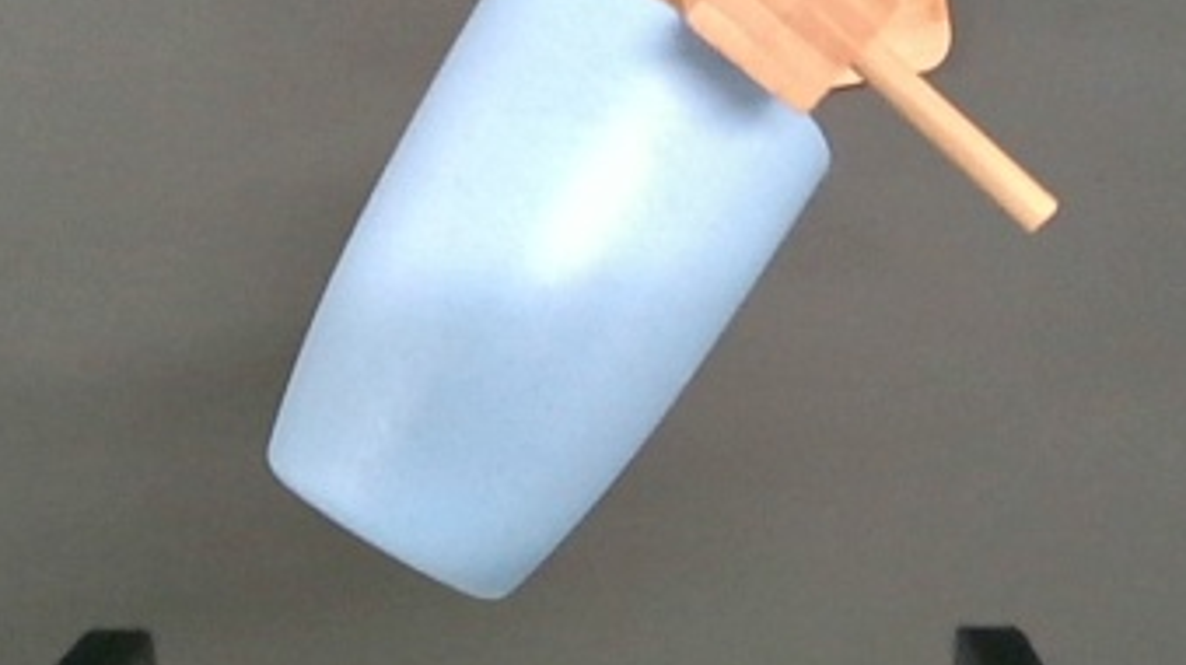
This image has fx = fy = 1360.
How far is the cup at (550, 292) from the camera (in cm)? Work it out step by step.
Real span ≈ 6.8 cm
Opposite edges: (376, 185), (686, 376)
Span in pixels = sqrt((686 - 376)^2 + (376 - 185)^2) = 364 px
Depth = focal length * real span / span in pixels = 1360 * 6.8 / 364 = 25.4 cm
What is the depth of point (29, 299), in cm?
59.1
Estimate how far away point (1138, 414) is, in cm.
59.5
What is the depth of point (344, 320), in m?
0.248
